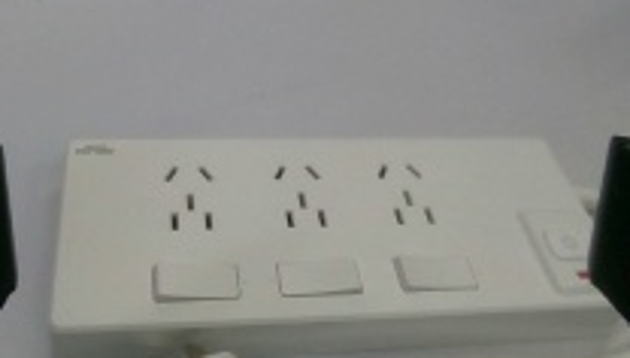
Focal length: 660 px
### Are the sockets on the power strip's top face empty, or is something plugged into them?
The sockets on the top face that can be seen are empty.

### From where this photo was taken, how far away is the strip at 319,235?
9.9 inches

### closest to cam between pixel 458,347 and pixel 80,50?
pixel 458,347

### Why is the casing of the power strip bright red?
The casing isn't red; it is white.

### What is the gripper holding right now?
The gripper doesn't appear to be holding anything, as its dark fingers are spread wide apart.

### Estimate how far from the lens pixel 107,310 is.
8.4 inches

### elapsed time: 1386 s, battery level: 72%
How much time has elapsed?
1386 s

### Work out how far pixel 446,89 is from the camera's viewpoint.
14.4 inches

